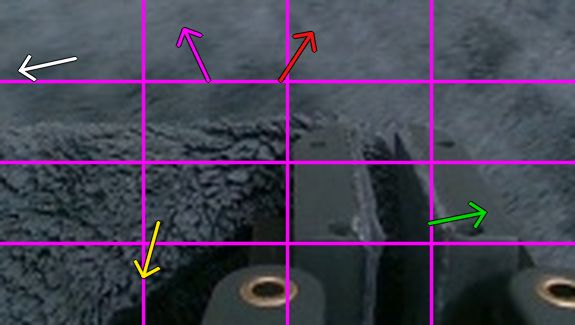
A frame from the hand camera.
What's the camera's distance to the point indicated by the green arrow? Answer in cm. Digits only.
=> 8.0
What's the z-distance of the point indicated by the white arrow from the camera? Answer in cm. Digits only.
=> 18.7
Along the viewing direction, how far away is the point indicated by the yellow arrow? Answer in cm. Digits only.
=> 11.2
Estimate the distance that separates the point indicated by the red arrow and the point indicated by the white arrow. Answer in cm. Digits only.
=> 8.3
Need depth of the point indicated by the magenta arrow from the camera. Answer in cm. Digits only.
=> 20.1
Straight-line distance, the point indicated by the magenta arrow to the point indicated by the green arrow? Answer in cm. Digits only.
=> 13.9
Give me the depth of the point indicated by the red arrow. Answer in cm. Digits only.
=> 20.5
